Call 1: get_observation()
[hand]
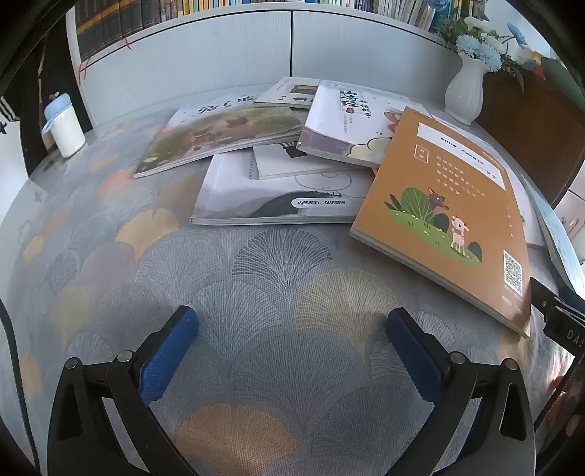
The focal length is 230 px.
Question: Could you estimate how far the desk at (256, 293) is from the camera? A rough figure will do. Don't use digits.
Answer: Twelve centimetres.

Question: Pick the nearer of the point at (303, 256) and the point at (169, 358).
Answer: The point at (169, 358).

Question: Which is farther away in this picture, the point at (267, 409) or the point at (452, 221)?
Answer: The point at (452, 221).

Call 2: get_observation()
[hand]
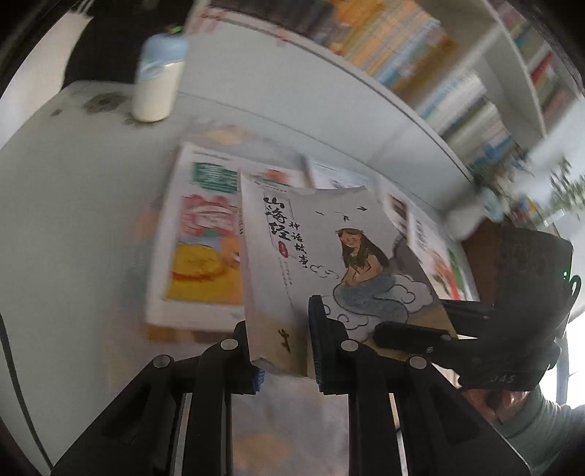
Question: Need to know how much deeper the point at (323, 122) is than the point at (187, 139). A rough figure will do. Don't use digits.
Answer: Fifteen centimetres.

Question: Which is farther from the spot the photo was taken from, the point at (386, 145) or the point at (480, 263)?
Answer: The point at (480, 263).

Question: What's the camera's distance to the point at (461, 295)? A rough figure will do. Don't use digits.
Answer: Forty-two centimetres.

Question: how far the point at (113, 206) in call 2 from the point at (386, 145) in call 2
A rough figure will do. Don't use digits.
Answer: Fifty-two centimetres.

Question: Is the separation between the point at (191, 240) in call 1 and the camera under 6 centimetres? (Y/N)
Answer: N.

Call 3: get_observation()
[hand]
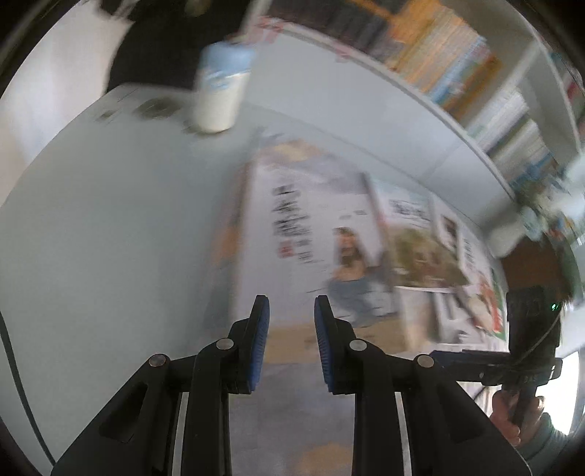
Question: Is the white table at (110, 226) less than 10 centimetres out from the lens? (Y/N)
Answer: N.

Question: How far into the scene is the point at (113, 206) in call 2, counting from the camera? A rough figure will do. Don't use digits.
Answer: Seventeen centimetres.

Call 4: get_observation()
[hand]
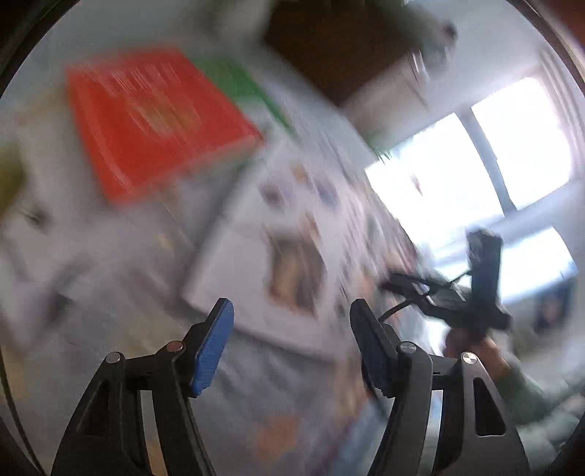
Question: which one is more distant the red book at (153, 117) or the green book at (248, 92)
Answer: The green book.

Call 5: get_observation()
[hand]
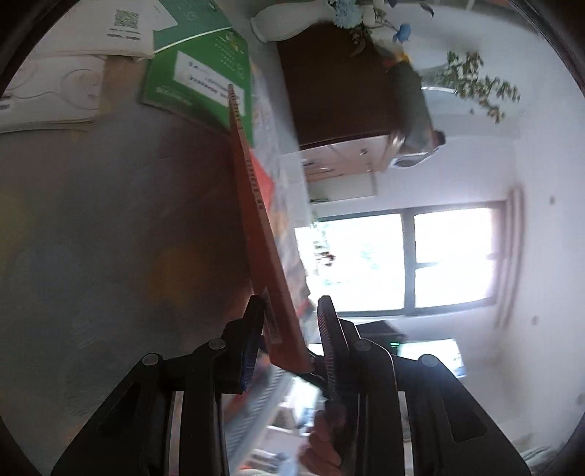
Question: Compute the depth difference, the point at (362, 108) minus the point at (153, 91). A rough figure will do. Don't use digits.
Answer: Thirty centimetres.

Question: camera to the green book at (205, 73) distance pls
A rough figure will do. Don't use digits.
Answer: Seventeen centimetres.

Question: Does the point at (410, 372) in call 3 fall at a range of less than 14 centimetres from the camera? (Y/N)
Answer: Y.

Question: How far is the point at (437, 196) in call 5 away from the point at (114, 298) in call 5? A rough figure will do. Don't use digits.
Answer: One hundred ninety-eight centimetres.

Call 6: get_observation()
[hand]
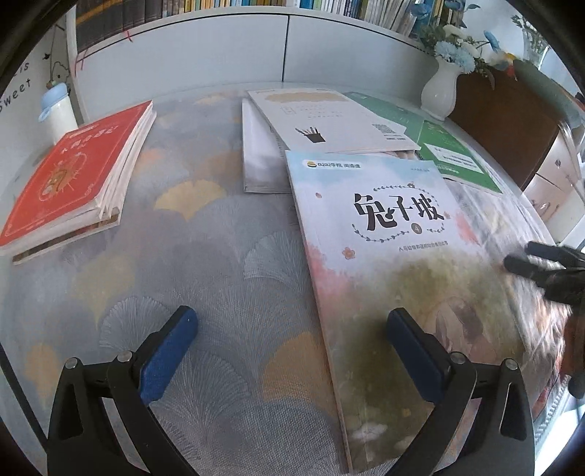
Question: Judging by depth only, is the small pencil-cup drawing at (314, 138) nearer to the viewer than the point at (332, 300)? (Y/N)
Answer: N.

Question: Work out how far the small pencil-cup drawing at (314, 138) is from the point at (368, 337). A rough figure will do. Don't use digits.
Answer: Nineteen centimetres.

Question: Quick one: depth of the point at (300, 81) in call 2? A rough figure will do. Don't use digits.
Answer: Thirty-three centimetres.

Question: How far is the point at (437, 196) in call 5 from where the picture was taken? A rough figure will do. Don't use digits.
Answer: One hundred fifty-two centimetres.

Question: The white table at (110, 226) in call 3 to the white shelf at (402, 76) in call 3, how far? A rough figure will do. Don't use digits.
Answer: Fifty-two centimetres.

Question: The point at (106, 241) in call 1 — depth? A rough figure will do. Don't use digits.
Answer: Thirteen centimetres.

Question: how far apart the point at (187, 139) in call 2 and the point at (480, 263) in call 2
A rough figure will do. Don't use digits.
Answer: Eighty-nine centimetres.

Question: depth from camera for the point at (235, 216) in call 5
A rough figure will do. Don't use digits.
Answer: Twenty-two centimetres.

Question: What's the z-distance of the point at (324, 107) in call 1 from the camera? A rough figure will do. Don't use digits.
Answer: Twenty centimetres.

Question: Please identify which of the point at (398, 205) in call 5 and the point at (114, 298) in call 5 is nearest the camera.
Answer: The point at (114, 298) in call 5.

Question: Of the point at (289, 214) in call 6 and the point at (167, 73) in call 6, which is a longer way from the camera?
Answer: The point at (167, 73) in call 6.

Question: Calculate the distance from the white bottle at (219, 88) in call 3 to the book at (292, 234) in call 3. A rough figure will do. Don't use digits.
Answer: Twenty centimetres.

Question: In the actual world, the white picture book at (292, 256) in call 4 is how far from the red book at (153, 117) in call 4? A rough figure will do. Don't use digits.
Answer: Twenty-one centimetres.

